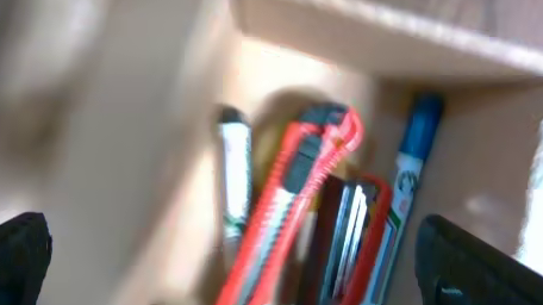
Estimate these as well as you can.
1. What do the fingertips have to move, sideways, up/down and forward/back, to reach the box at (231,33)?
Right 0.4 cm, up 0.2 cm, forward 16.8 cm
